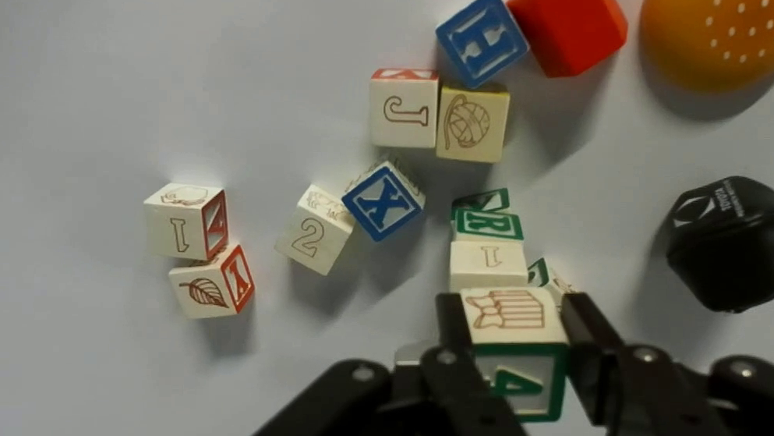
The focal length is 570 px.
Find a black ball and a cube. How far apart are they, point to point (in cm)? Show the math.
Black ball: at (740, 250), depth ~ 25.2 cm
Cube: at (506, 313), depth ~ 16.6 cm
Gap in the image plane ~ 11.8 cm
Depth gap = 25.2 - 16.6 = 8.6 cm
Total distance = sqrt(gap in the image plane**2 + depth gap**2) = sqrt(11.8**2 + 8.6**2) = 14.6 cm
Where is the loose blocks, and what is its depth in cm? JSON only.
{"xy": [404, 113], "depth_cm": 25.1}
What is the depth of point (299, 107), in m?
0.286
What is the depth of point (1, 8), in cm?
27.9
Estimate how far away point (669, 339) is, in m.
0.329
